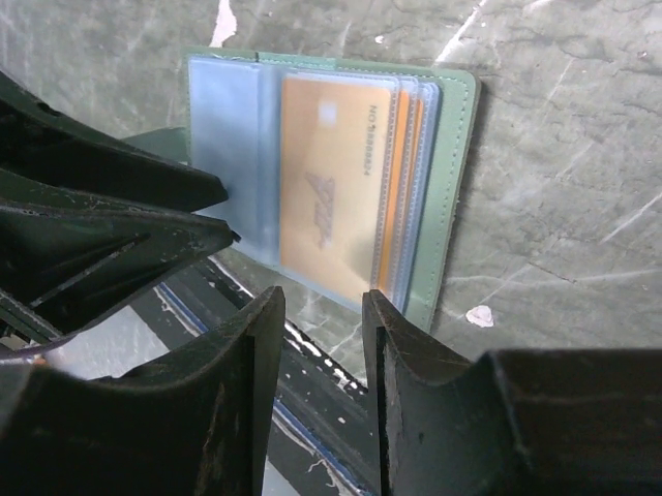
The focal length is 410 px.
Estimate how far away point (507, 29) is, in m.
0.12
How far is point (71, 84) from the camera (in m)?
0.32
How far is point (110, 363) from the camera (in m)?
0.45
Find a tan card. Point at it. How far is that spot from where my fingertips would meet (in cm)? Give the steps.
Where the fingertips would meet: pixel (330, 291), depth ~ 14.9 cm
Tan card: pixel (334, 131), depth ~ 15.5 cm
Forward = object depth - fingertip depth = 15.5 - 14.9 = 0.6 cm
Right of the fingertips ~ 0.2 cm
Down from the fingertips ~ -6.0 cm
Total distance = sqrt(forward**2 + right**2 + down**2) = sqrt(0.6**2 + 0.2**2 + (-6.0)**2) = 6.0 cm
